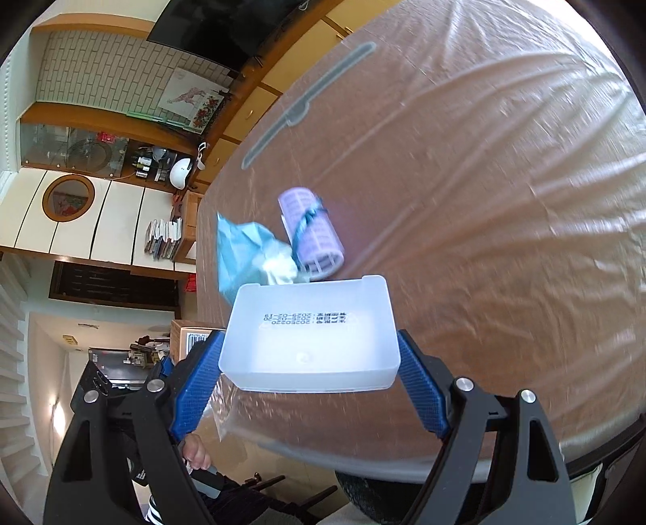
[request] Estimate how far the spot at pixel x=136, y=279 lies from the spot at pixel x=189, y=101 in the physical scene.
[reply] 2.350 meters
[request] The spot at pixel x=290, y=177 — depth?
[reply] 0.236 meters
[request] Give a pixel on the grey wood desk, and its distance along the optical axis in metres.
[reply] This photo doesn't show any grey wood desk.
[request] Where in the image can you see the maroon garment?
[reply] I don't see a maroon garment.
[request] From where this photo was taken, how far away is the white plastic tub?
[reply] 0.102 meters
